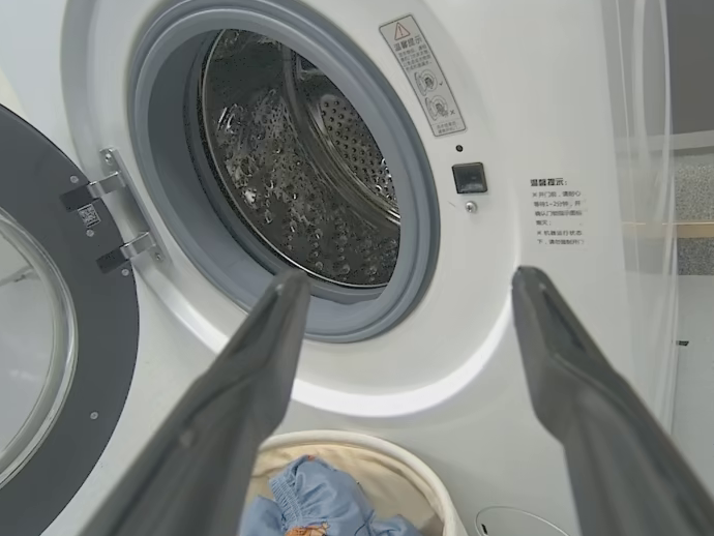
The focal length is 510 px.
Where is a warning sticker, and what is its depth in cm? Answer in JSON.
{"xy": [402, 33], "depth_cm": 33.5}
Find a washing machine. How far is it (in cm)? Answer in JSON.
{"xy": [328, 31], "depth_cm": 36.1}
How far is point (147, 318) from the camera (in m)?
0.66
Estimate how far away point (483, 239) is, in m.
0.38
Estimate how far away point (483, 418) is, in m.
0.44
